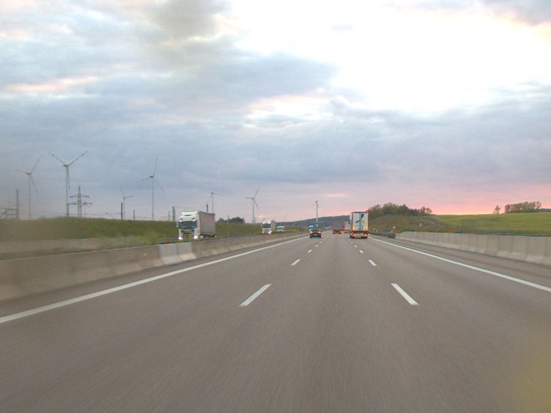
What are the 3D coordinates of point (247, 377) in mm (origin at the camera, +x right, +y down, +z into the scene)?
(-292, 1726, 8628)

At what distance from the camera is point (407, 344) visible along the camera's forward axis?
11.0m

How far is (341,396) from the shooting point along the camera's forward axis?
7589 mm

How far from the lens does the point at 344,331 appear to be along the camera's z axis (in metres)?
12.3

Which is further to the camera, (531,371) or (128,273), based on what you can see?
(128,273)

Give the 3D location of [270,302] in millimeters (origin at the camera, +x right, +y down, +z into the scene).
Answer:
(-93, 1952, 17439)

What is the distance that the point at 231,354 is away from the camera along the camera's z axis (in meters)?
10.1

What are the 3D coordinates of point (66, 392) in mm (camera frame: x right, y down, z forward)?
(-1997, 1698, 8004)

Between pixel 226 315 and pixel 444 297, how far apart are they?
231 inches

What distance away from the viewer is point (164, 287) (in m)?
21.8

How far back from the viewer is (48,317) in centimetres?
1503

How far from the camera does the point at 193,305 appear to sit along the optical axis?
16945 millimetres

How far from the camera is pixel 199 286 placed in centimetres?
2227

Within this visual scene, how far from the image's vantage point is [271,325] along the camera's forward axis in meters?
13.4

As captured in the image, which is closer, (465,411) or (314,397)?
(465,411)

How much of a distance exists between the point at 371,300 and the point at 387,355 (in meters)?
7.65

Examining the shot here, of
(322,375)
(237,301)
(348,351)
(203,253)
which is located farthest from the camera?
(203,253)

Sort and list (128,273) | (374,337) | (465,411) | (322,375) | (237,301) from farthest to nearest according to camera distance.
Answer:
1. (128,273)
2. (237,301)
3. (374,337)
4. (322,375)
5. (465,411)

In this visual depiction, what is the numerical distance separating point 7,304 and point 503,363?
11.0 m

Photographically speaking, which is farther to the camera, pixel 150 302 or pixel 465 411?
pixel 150 302

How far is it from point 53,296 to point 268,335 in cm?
880

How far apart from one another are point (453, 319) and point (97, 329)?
5.90 metres

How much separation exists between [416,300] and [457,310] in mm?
2126
